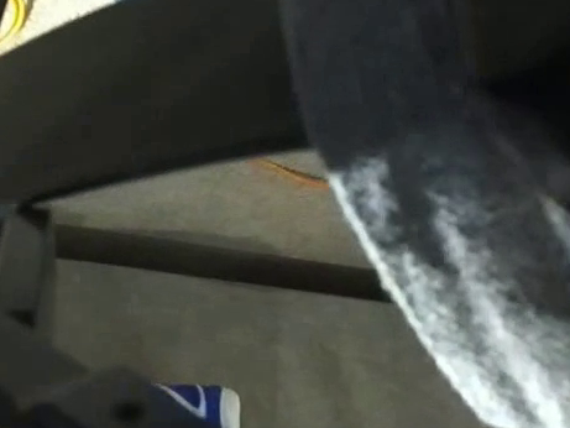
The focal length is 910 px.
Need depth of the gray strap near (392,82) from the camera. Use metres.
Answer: 0.115
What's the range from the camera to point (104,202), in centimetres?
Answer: 177.3
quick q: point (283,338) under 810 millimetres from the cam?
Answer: No
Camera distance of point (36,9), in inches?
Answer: 51.9
